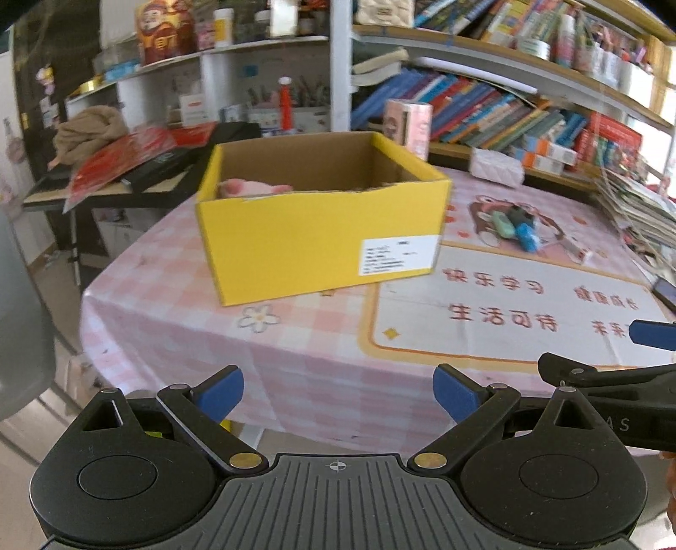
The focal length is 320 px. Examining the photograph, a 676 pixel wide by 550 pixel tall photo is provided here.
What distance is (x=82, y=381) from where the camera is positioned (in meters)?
0.870

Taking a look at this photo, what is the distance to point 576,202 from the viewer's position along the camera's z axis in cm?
61.7

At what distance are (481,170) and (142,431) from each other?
0.724 m

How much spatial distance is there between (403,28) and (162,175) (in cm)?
62.3

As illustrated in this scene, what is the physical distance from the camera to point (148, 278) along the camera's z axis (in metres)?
0.349

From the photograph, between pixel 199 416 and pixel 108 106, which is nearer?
pixel 199 416

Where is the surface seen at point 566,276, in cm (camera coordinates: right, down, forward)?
(32.8, -2.3, 37.2)

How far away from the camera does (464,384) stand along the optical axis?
109 mm

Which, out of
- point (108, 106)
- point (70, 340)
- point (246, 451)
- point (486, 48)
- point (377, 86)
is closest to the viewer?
point (246, 451)

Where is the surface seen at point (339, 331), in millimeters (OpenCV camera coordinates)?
(0, 36, 295)

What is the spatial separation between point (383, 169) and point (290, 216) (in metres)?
0.227

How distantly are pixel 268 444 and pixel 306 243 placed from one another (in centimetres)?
84.5

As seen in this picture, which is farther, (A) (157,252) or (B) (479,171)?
(B) (479,171)

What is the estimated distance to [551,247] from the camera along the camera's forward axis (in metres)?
0.429

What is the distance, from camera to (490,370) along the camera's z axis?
25.9cm

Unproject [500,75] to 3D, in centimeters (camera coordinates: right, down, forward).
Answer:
(43.5, -58.8, 62.3)

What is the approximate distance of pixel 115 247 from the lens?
1180mm

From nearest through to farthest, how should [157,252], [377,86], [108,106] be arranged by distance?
[157,252], [377,86], [108,106]

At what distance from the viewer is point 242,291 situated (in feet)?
1.006

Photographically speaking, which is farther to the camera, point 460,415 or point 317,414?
point 317,414

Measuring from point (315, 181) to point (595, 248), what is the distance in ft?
1.723

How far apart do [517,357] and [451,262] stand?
0.515 feet

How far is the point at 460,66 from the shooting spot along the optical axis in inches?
22.19
